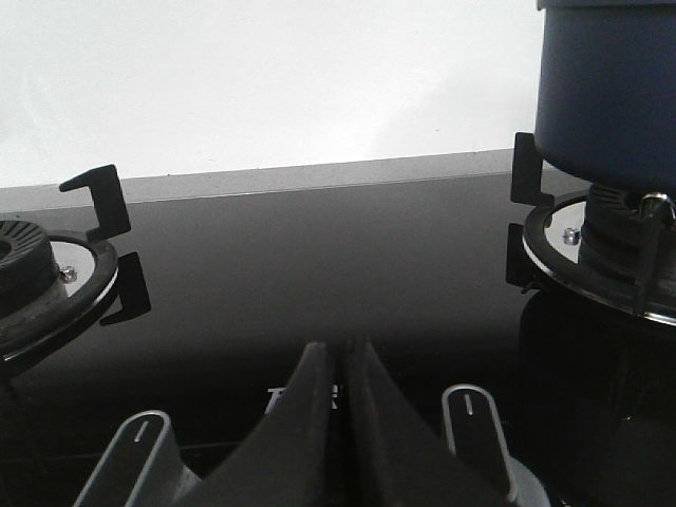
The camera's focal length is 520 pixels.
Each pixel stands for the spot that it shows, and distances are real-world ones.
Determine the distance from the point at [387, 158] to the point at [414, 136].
3.6cm
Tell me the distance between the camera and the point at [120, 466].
14.5cm
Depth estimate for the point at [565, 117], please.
25.8cm
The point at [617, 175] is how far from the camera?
24.0cm
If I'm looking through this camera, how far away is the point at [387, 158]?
54.8cm
